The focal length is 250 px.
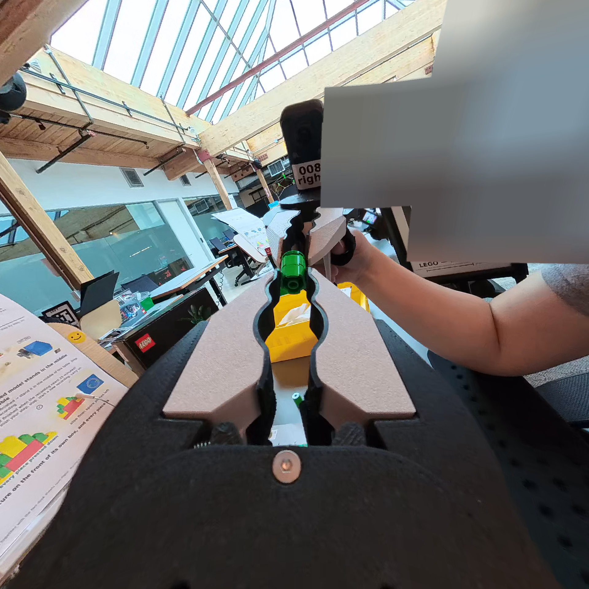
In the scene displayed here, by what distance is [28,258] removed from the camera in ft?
11.162

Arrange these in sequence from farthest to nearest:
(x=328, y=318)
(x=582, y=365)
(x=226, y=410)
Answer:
(x=582, y=365) → (x=328, y=318) → (x=226, y=410)

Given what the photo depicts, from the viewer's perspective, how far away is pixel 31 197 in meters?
2.447

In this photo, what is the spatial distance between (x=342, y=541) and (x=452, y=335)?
0.365 metres

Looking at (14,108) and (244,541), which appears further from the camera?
(14,108)

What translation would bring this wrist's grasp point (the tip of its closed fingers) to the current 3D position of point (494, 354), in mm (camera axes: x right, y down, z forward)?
(273, 96, 184)

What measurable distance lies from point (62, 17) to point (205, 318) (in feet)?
9.427

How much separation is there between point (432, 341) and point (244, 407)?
35.7 cm

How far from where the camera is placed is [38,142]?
12.864ft

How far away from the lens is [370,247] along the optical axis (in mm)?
315

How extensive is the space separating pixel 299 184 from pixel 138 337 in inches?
14.52

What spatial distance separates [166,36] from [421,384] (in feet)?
22.367

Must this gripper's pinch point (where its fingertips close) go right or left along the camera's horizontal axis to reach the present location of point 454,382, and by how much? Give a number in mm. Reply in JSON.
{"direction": "right", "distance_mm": 245}

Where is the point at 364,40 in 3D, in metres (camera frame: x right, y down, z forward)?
(1.339, -4.835, 4.701)

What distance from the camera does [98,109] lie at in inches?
142.02

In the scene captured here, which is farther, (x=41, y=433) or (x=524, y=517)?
(x=41, y=433)

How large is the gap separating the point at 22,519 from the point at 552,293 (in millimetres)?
673

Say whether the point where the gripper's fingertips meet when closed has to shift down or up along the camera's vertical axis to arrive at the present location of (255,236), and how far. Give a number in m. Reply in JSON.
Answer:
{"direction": "up", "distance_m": 0.347}

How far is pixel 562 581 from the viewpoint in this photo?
0.189 metres

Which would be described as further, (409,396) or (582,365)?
(582,365)

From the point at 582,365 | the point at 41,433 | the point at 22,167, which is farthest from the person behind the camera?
the point at 22,167

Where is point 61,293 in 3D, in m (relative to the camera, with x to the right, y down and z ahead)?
(-3.376, -0.020, 3.586)

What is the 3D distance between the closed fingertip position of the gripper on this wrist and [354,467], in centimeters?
11.5

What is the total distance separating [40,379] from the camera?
0.375 m

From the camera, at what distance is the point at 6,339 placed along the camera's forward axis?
0.373 m

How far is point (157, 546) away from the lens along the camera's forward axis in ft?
0.133

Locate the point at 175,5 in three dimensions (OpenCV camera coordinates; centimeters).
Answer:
(-199.4, -485.2, 415.5)
